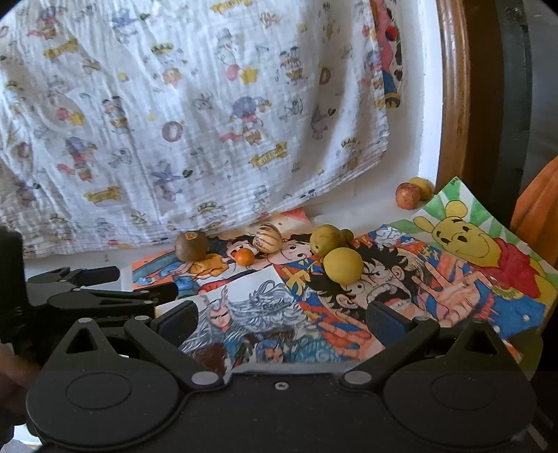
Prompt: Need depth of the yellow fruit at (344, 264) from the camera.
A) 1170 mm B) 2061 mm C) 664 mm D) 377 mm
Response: D

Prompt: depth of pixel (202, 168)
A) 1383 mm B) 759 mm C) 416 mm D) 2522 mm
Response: C

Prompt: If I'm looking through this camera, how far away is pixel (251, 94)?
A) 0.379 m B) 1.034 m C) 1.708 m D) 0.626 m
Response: A

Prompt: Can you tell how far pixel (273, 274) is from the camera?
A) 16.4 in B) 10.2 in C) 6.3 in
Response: A

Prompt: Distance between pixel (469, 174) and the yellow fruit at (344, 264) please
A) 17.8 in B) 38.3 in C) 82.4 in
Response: A

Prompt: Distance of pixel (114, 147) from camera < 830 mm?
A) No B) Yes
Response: B

